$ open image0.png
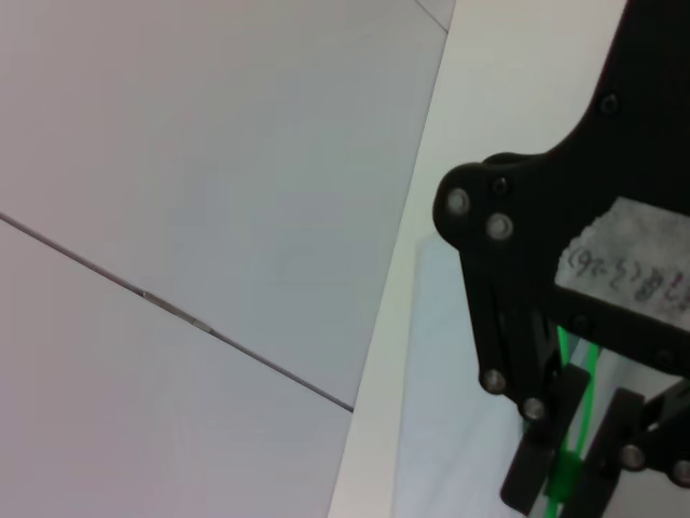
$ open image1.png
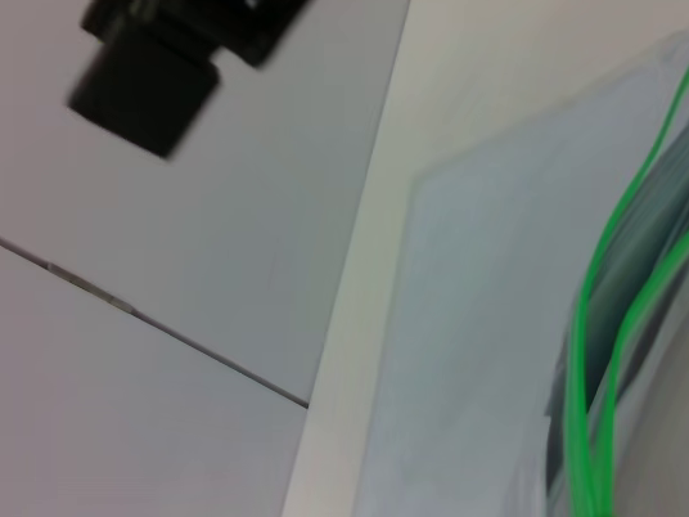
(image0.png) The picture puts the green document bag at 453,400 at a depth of 392 mm.
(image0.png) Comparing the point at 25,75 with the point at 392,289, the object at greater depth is the point at 392,289.
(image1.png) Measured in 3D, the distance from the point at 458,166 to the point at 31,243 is 245 mm.
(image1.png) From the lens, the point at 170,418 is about 399 mm away.
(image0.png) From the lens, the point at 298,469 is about 426 mm away.
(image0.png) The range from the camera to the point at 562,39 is 506 mm.
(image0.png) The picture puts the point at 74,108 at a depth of 374 mm.
